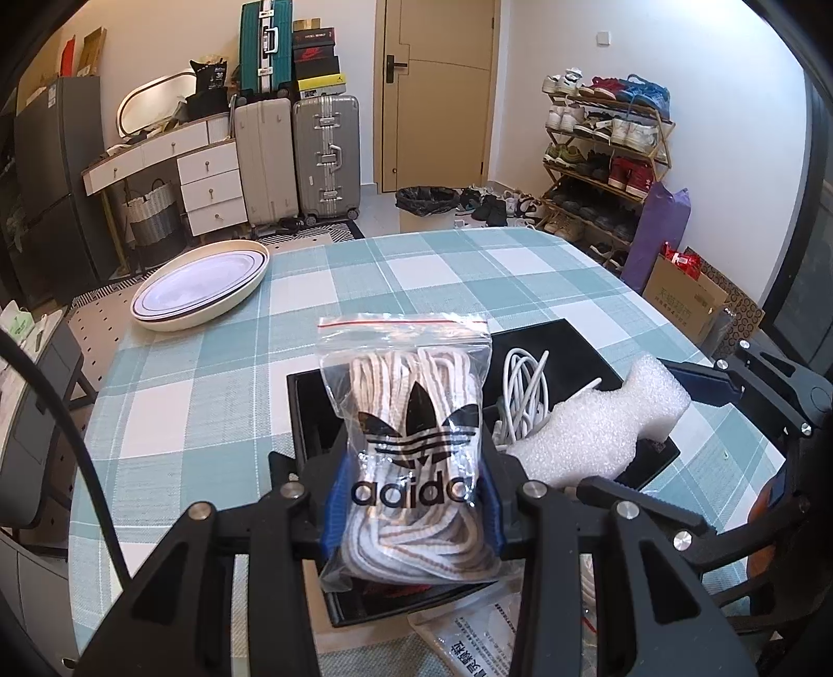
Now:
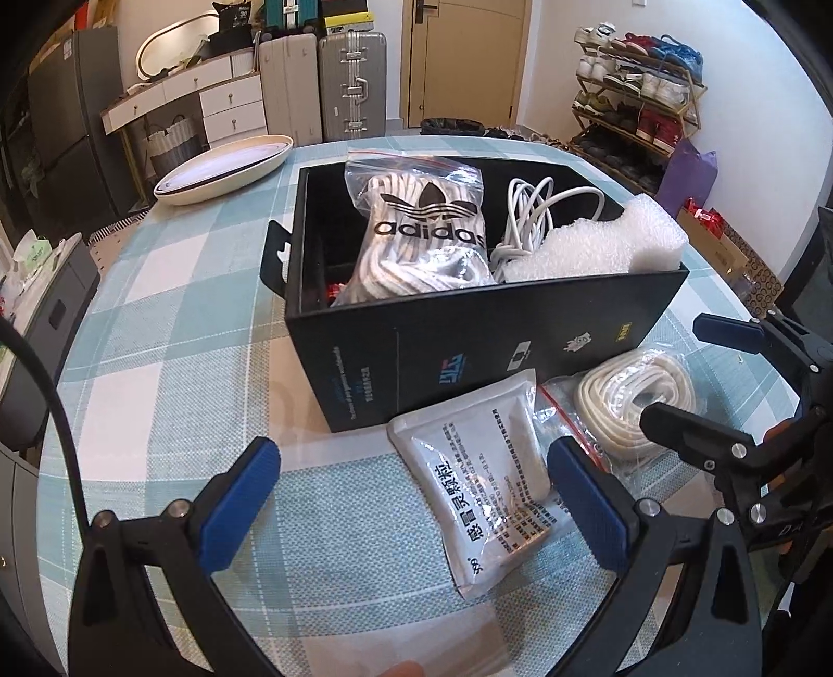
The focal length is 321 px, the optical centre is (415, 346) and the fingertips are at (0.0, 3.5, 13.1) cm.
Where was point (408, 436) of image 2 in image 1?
[426, 627]
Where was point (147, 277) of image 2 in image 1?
[138, 428]
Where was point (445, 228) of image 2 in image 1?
[435, 484]
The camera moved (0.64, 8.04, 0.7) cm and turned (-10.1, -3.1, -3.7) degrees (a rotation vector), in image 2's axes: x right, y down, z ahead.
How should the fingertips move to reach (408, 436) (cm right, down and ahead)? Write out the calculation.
Match in image 1: (426, 627)
Lens distortion: too large to triangulate
Depth by eye ≈ 13.0 cm
Right of the camera = (x − centre x) × depth ÷ focal length = (408 − 415) × 13.0 ÷ 321 = -0.3 cm
Down from the camera = (y − centre y) × depth ÷ focal length = (436 − 346) × 13.0 ÷ 321 = 3.6 cm
Offset = (right, down, depth) − fingertips = (-0.3, 3.6, 13.0) − (0.0, 3.5, 13.1) = (-0.3, 0.1, -0.1) cm
Is that point where the fingertips would close? yes
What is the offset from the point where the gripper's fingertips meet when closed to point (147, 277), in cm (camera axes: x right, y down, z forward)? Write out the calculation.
Match in image 1: (138, 428)
Lens distortion: too large to triangulate
Depth by eye ≈ 20.2 cm
Right of the camera ≈ -23.4 cm
Down from the camera ≈ -6.1 cm
Offset = (right, down, depth) − fingertips = (-23.4, -6.1, 20.2) − (0.0, 3.5, 13.1) = (-23.4, -9.6, 7.1) cm
Is that point where the fingertips would close? no
